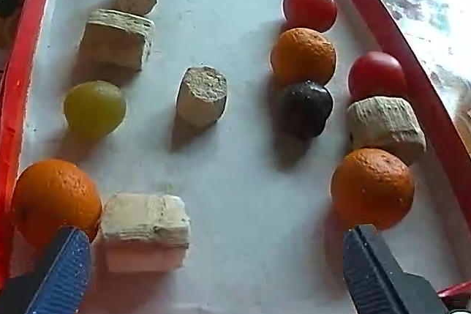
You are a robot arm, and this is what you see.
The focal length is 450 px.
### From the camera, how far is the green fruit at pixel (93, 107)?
18.9 cm.

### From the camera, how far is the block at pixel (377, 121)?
19.8 cm.

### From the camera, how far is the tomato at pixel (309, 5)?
25.8 cm.

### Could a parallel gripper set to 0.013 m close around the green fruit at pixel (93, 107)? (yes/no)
No.

